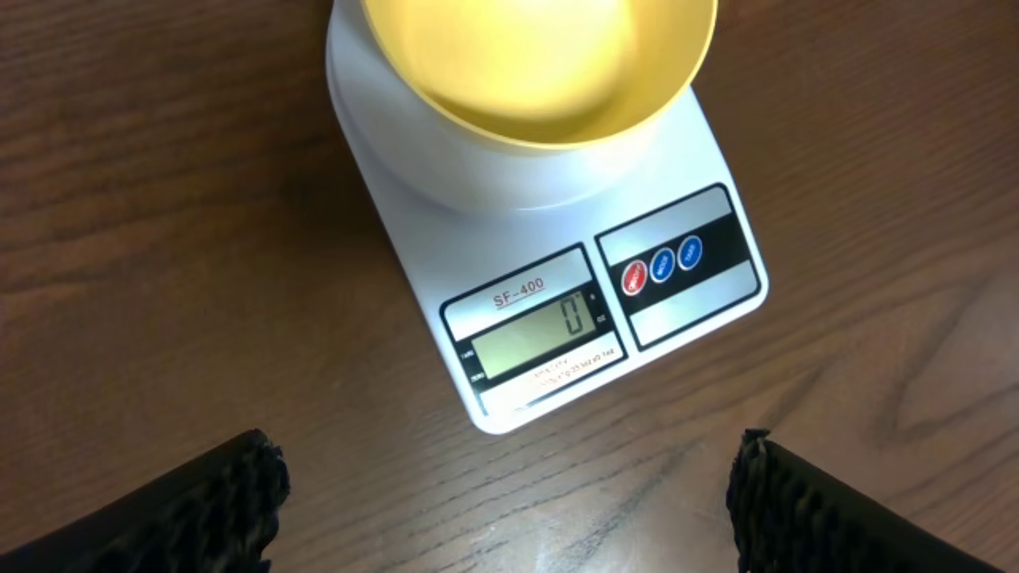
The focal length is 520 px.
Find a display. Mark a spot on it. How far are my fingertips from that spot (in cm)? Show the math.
Where the fingertips would meet: at (509, 469), depth ~ 9.5 cm
Display: at (558, 323), depth ~ 22.3 cm
Forward = object depth - fingertip depth = 22.3 - 9.5 = 12.8 cm
Right of the fingertips ~ 2.0 cm
Down from the fingertips ~ -1.8 cm
Total distance = sqrt(forward**2 + right**2 + down**2) = sqrt(12.8**2 + 2.0**2 + (-1.8)**2) = 13.1 cm
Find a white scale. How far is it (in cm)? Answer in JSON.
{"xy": [567, 288], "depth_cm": 22.3}
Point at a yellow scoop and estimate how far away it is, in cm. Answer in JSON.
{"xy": [550, 72], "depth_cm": 20.8}
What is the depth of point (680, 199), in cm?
23.2
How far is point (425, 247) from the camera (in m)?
0.213
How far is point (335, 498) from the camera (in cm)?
22.2
